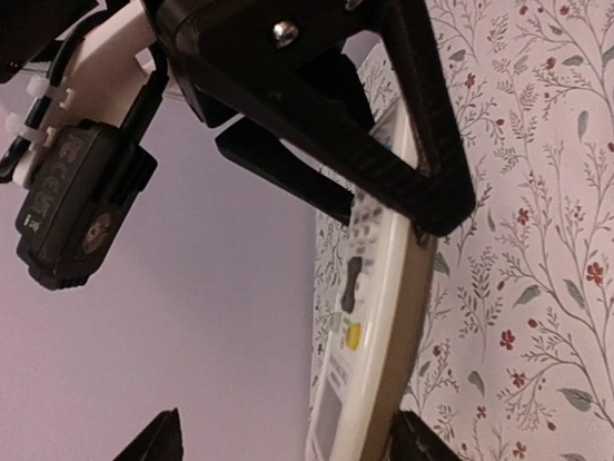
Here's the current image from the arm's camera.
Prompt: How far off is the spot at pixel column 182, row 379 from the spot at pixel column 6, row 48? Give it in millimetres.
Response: 569 mm.

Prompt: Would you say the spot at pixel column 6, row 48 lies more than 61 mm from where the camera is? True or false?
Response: True.

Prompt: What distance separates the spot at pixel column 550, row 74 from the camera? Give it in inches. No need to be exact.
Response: 11 in.

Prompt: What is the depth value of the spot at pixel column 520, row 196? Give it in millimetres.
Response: 299 mm.

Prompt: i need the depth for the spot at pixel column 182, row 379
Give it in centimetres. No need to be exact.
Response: 57 cm.

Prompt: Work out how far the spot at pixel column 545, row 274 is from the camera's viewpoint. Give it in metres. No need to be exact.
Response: 0.26 m.

